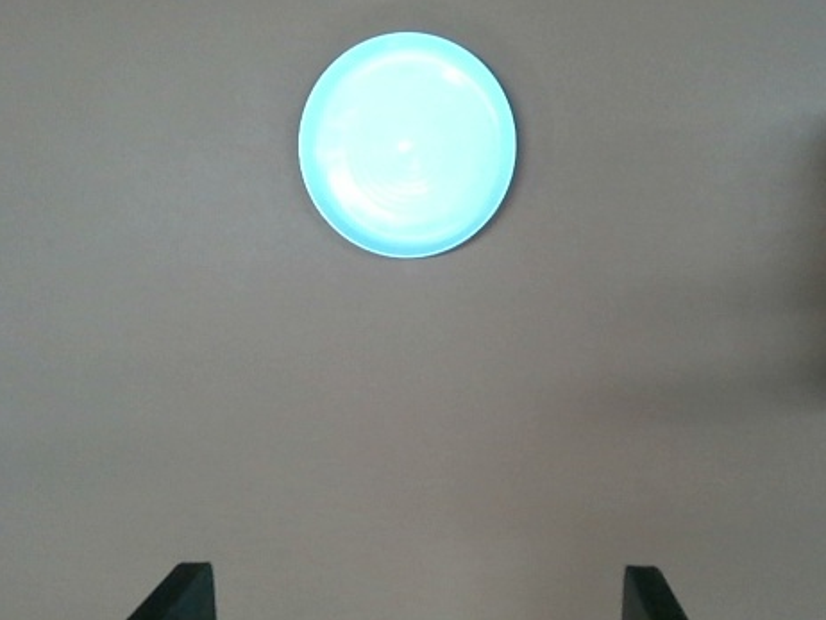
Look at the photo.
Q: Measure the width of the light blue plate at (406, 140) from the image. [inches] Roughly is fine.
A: About 7 inches.
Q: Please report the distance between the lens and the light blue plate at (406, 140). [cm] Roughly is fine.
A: About 59 centimeters.
